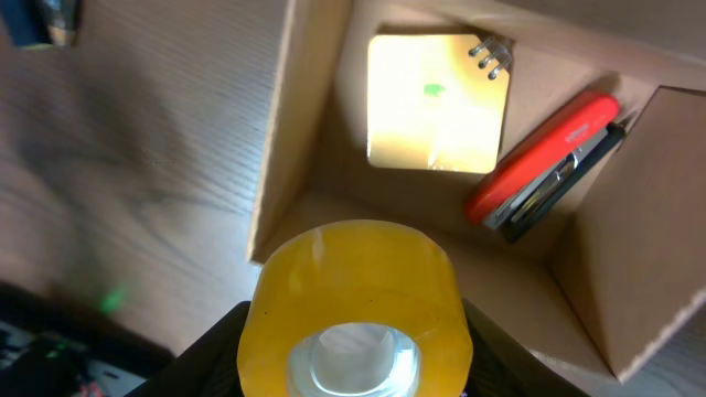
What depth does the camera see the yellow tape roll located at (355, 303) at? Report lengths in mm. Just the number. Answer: 63
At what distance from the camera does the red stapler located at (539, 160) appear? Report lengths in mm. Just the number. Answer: 204
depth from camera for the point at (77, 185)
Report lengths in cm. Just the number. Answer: 29.3
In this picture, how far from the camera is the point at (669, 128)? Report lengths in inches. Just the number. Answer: 7.1
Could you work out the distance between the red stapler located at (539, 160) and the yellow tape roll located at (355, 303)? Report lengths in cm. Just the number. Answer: 18.1
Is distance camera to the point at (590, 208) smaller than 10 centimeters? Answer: No.
